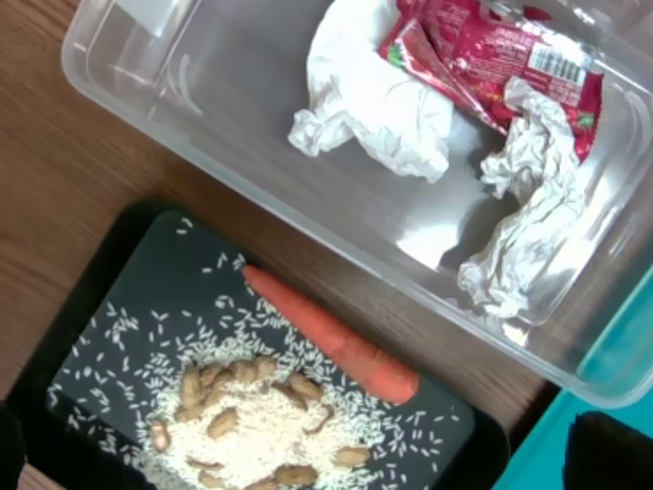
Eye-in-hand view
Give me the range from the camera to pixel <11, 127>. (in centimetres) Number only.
36.4
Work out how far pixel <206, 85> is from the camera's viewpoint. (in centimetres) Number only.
35.6
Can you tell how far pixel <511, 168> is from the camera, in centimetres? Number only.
32.2
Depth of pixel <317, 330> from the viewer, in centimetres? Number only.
34.9
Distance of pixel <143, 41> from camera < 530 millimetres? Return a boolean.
true
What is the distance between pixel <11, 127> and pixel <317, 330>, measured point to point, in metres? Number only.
0.241
